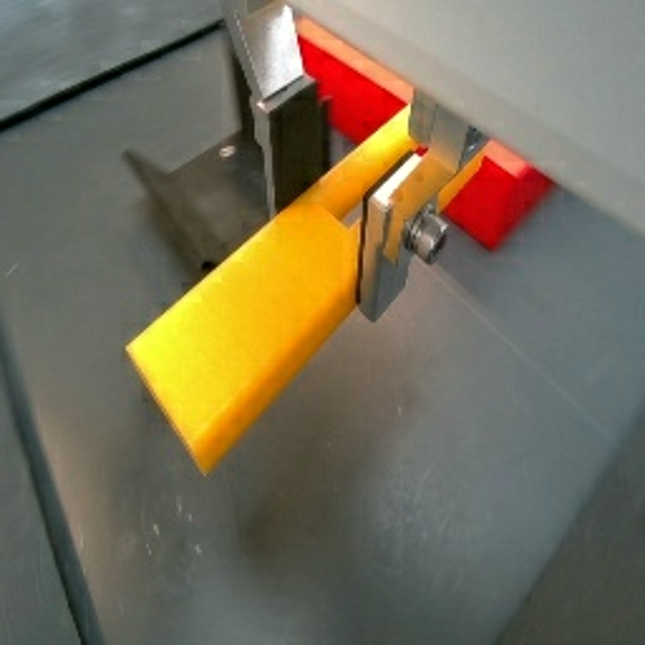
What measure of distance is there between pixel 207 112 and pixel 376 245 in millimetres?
321

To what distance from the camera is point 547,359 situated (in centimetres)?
23.6

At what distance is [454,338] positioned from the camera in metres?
0.246

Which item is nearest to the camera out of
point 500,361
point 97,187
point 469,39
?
point 469,39

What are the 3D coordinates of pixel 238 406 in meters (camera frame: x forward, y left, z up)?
(0.119, 0.023, -0.019)

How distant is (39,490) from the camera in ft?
0.694

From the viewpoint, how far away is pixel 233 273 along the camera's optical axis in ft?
0.460

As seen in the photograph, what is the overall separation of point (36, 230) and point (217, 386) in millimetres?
280

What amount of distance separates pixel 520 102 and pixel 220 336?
9.6cm

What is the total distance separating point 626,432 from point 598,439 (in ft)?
0.054

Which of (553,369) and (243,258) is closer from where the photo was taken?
(243,258)

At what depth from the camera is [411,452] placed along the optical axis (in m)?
0.213

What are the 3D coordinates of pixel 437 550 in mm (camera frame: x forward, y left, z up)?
(189, -59, -83)

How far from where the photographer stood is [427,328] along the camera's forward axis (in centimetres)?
25.0

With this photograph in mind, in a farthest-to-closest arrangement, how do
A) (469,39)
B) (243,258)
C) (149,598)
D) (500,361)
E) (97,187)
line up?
(97,187), (500,361), (149,598), (243,258), (469,39)

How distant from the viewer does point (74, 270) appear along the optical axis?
28.8cm

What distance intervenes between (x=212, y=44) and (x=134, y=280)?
10.87 inches

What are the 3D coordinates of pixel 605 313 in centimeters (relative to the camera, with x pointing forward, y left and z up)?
(25.0, -18.7, 0.4)

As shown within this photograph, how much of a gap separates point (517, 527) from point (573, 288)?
0.448 ft

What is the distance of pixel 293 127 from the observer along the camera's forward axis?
5.68 inches

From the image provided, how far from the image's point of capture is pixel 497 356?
239mm

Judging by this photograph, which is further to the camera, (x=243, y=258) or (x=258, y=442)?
(x=258, y=442)
